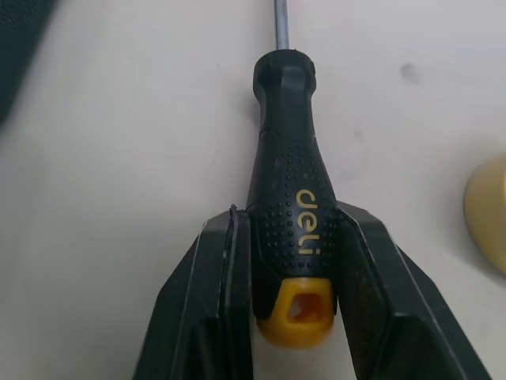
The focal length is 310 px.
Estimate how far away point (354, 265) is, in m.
0.070
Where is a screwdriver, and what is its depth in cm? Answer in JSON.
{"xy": [292, 205], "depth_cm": 8.0}
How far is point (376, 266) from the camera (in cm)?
6.2
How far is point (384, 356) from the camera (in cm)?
6.0
